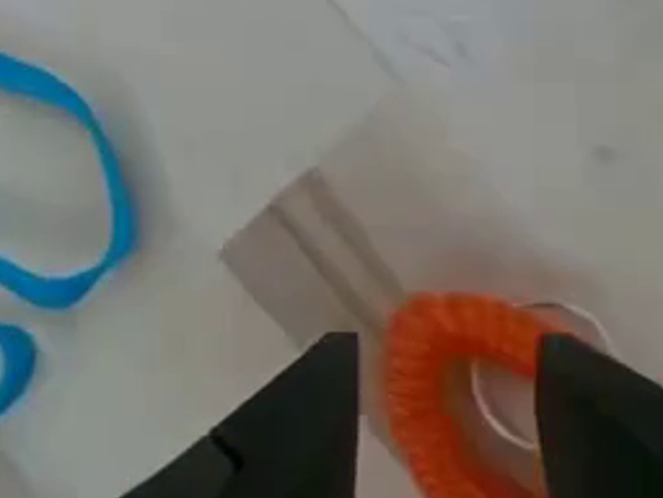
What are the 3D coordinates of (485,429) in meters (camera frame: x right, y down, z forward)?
(0.027, 0.031, 0.147)

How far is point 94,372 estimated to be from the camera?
0.15 metres

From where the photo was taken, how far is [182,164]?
0.481ft

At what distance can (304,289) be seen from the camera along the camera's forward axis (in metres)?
0.15

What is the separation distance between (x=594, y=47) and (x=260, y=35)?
0.06 metres

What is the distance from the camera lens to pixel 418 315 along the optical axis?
144mm

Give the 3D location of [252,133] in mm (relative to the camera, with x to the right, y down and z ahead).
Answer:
(-13, -20, 145)

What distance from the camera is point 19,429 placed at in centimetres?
15.5

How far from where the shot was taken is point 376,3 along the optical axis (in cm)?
14.0

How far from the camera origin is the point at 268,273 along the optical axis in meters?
0.15

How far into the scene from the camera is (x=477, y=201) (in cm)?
14.2

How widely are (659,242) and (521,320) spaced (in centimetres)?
2.7

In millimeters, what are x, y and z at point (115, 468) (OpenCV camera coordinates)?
(-39, 39, 154)

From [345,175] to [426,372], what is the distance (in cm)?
3.6

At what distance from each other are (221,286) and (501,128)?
55 mm

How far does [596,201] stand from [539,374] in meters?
0.05

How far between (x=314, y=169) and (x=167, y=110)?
0.03 metres

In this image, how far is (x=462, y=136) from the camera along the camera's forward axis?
0.14 m
